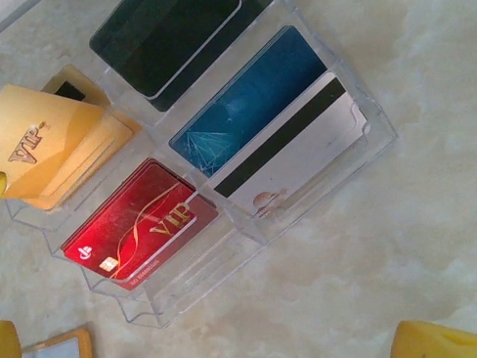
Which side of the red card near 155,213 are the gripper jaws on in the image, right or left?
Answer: right
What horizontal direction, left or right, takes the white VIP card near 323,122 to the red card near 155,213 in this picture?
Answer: left
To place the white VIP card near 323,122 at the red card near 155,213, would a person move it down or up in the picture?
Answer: down
